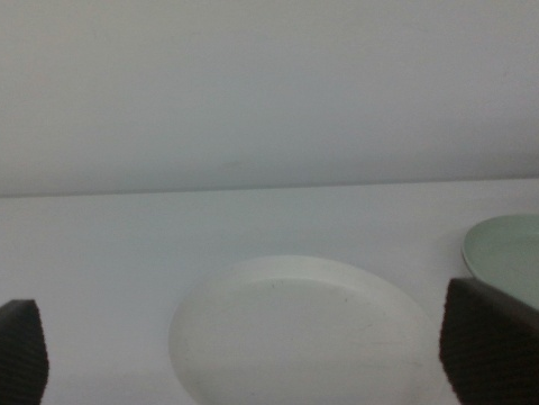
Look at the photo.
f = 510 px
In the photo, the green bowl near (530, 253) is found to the right of the gripper.
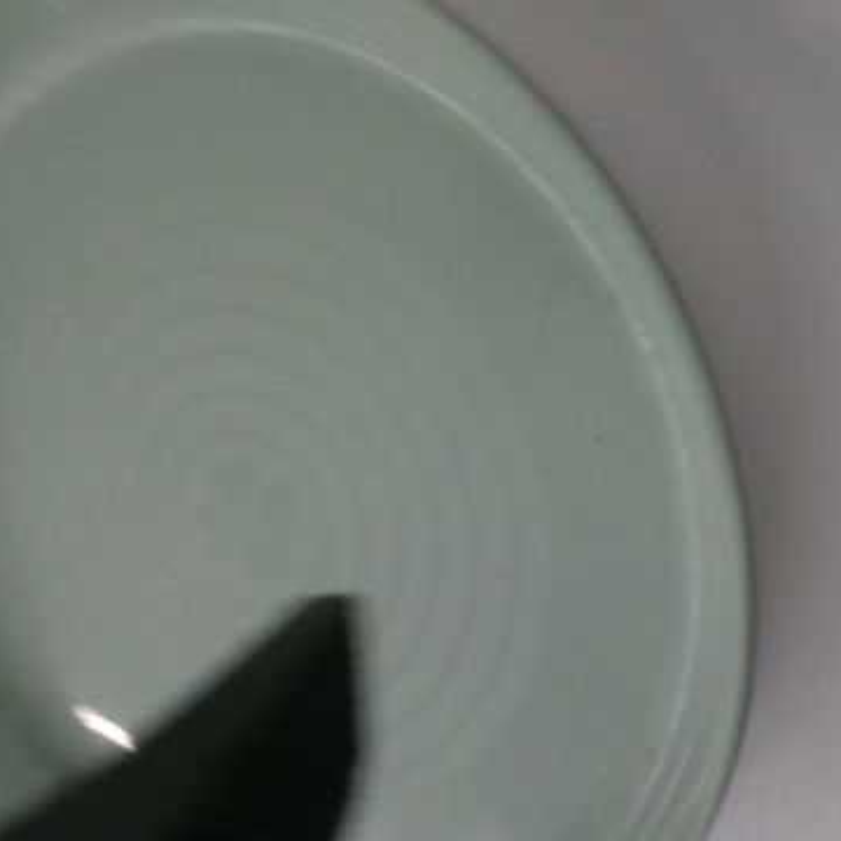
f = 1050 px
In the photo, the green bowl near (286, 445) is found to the left of the gripper.
